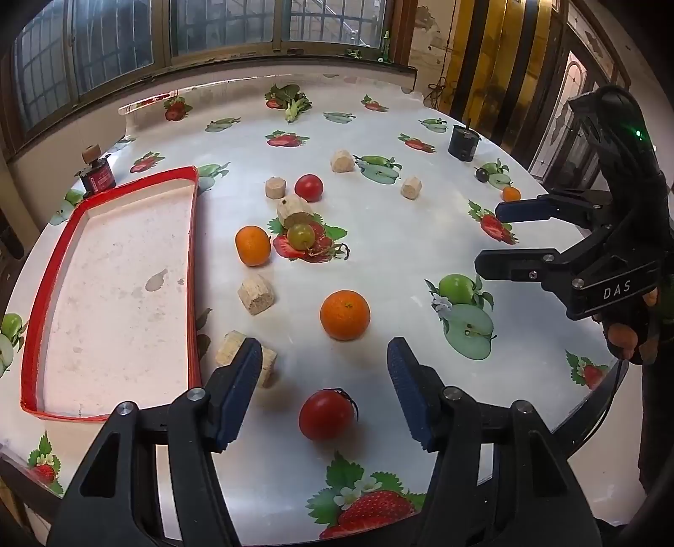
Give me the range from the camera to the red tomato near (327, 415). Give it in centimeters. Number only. 13.4
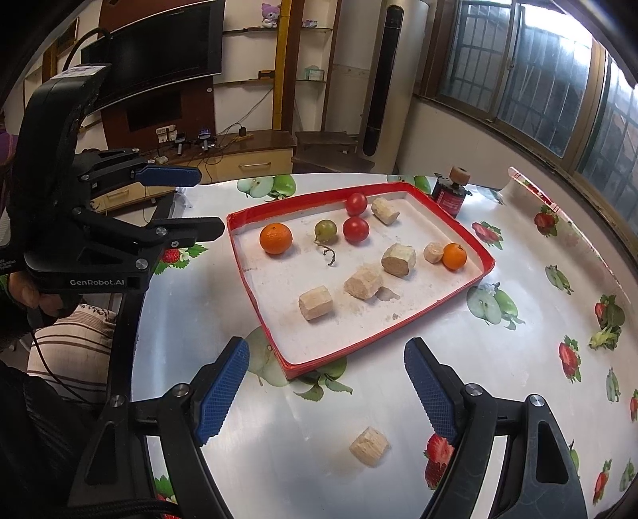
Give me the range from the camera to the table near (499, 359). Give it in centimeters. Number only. 21.2
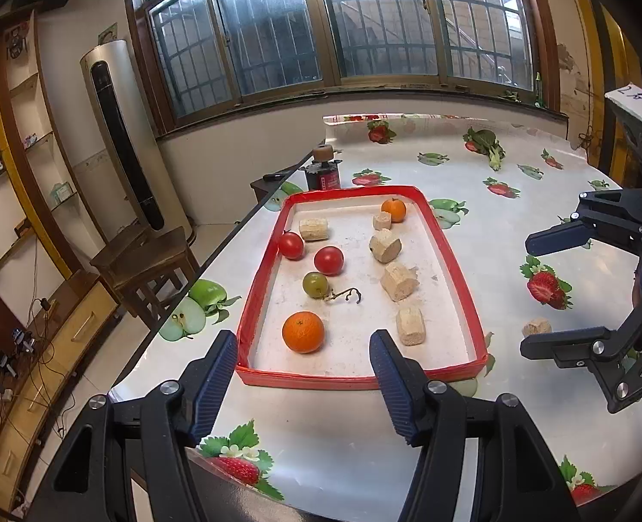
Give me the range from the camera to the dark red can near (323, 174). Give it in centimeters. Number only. 42.2
